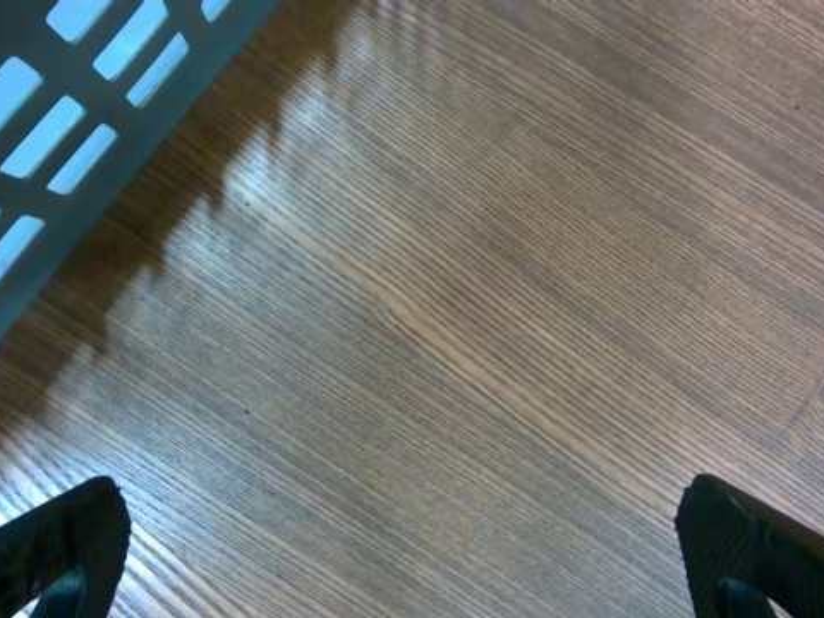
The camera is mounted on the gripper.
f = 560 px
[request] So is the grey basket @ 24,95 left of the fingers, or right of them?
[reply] left
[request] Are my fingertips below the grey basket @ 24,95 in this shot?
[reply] yes
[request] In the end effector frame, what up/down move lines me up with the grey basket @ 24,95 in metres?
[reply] up 0.06 m
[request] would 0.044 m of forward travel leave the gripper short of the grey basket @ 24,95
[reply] yes
